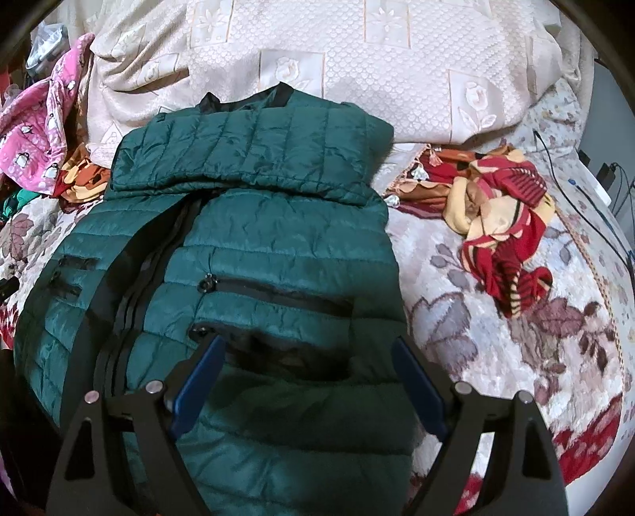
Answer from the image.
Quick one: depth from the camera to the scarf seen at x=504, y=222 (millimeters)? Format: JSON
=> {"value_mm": 233}
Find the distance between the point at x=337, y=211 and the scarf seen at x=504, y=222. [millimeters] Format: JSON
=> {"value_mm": 224}
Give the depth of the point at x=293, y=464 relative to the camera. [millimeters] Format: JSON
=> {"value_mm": 104}
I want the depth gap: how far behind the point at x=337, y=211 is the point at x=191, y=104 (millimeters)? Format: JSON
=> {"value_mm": 114}
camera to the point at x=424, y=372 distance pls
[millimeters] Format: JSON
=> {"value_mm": 79}
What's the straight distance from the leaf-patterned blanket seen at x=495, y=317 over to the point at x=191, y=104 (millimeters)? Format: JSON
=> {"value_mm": 592}
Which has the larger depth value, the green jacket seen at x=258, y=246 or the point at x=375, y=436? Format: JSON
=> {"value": "green jacket seen at x=258, y=246"}
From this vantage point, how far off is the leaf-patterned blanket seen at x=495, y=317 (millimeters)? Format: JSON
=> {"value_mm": 195}
